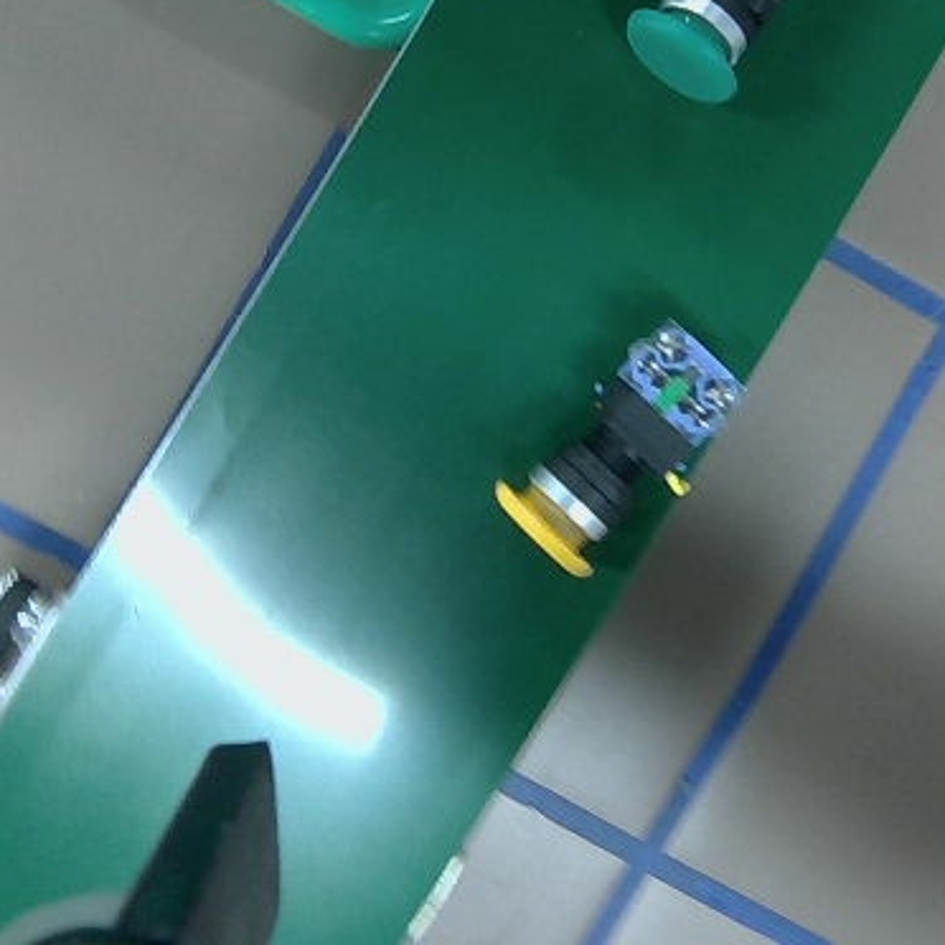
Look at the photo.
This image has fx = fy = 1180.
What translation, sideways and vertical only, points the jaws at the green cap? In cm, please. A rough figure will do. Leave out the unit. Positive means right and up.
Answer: +3, +12
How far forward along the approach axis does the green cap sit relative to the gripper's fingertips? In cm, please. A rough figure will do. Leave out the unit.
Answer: 20
